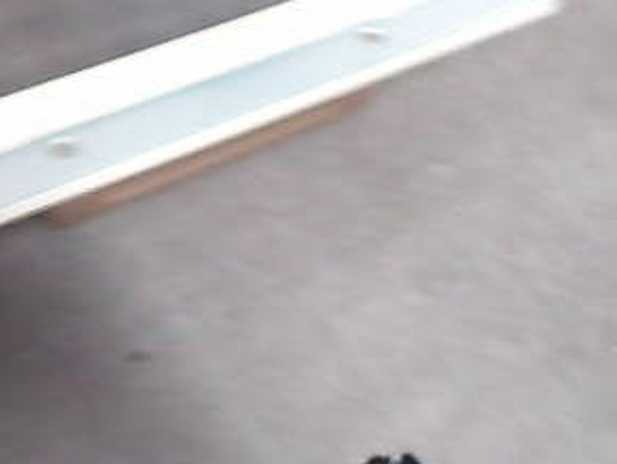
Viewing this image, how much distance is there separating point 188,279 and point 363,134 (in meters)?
0.10

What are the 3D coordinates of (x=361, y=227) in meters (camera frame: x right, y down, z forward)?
(0.021, -0.002, 0.387)

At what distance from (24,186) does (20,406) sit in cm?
7.3

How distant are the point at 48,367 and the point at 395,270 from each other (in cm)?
13.2

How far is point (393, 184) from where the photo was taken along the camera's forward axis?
0.40m

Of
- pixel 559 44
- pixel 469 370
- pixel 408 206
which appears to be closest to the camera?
pixel 469 370

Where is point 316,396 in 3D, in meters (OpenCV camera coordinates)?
(0.003, 0.059, 0.350)

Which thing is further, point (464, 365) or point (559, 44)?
point (559, 44)

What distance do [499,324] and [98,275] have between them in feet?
0.50

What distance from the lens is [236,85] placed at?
13.88 inches

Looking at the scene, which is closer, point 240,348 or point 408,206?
point 240,348

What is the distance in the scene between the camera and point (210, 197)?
381 mm

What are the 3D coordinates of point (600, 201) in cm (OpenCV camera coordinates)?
(12.6, -1.3, 41.4)

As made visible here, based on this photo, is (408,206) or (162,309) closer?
(162,309)

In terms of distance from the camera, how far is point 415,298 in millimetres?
376

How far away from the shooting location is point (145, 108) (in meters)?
0.34

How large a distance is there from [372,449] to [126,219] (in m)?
0.12

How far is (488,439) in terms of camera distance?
35.4 cm

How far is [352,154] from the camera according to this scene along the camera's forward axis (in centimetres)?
40.2

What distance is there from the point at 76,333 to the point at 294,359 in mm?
76

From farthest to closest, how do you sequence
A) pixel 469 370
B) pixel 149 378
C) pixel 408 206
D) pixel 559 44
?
pixel 559 44, pixel 408 206, pixel 469 370, pixel 149 378

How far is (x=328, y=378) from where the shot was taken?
354 mm

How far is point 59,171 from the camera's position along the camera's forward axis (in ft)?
1.06
